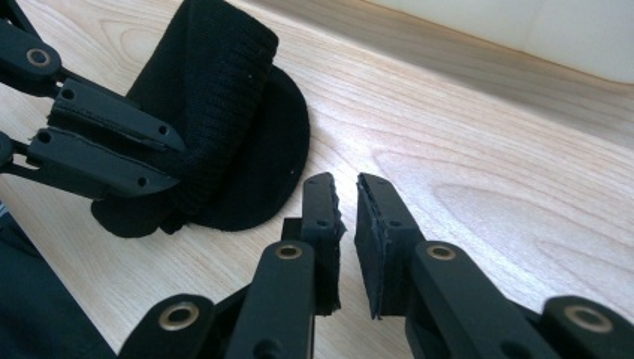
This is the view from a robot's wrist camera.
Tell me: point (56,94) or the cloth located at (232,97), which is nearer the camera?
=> point (56,94)
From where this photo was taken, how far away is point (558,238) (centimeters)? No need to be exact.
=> 11 cm
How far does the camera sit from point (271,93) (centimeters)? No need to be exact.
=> 16 cm
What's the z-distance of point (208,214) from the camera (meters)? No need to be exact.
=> 0.15 m
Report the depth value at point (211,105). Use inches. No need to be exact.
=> 5 in
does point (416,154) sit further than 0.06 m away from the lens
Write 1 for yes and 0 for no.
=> 1
